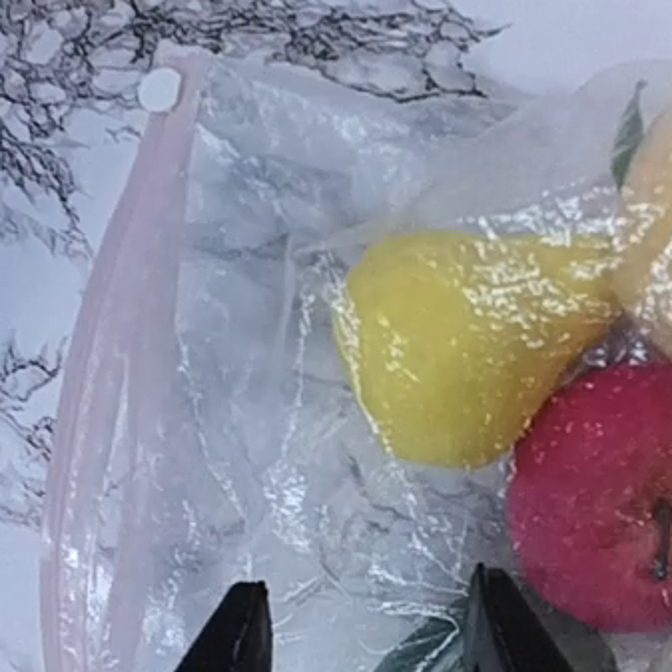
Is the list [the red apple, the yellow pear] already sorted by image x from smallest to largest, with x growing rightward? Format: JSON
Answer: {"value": "no"}
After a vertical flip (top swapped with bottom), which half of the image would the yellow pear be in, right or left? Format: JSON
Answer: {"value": "right"}
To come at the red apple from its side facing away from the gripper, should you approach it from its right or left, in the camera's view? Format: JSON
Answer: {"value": "right"}
